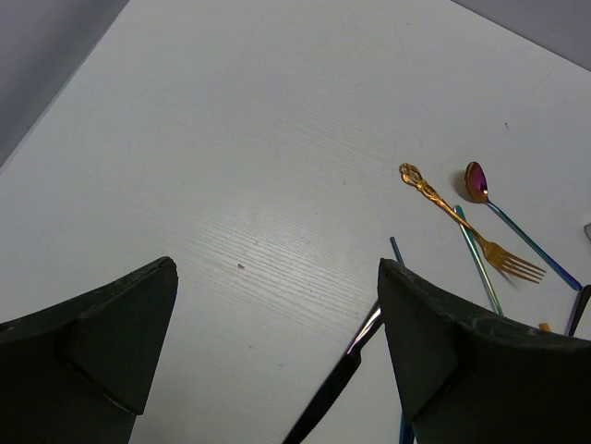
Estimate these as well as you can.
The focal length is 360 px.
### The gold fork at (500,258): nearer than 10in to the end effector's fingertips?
No

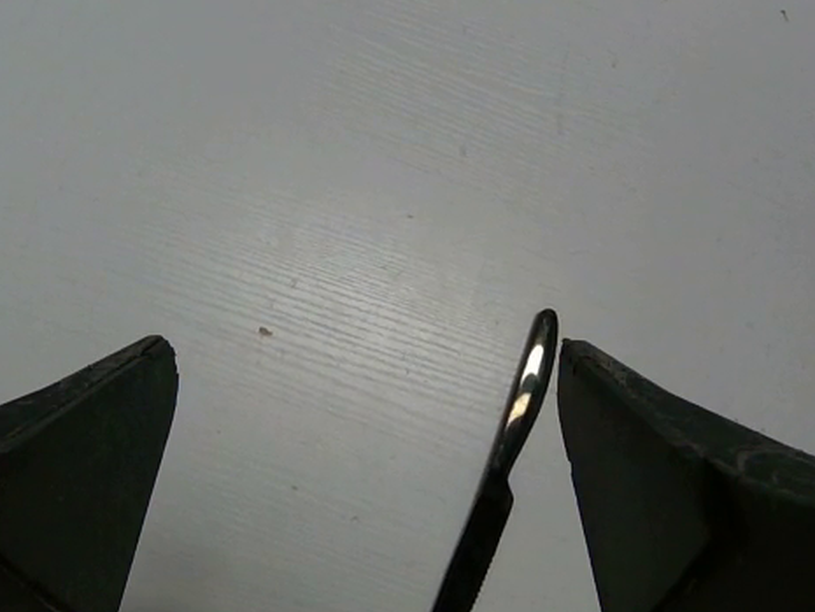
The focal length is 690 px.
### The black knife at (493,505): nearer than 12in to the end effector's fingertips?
Yes

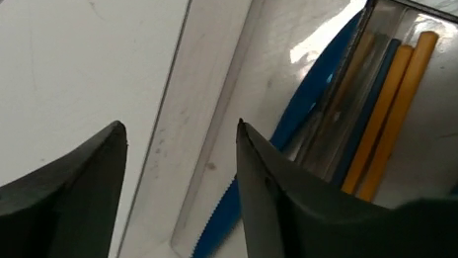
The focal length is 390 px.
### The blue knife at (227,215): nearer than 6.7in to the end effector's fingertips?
Yes

